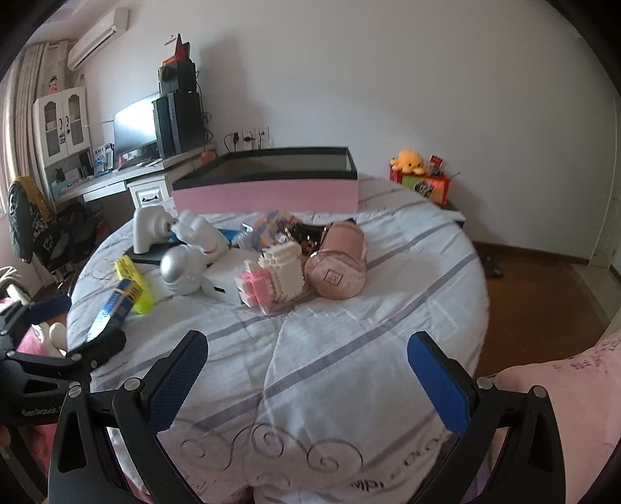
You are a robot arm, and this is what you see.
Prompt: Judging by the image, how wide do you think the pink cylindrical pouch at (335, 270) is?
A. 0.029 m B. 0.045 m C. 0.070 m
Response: B

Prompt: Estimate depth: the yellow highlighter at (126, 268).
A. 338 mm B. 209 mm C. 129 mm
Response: B

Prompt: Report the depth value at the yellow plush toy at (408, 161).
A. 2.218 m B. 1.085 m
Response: B

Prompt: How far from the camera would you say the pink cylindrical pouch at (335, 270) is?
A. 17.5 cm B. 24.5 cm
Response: A

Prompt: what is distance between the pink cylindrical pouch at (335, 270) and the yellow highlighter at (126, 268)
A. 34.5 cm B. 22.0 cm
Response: B

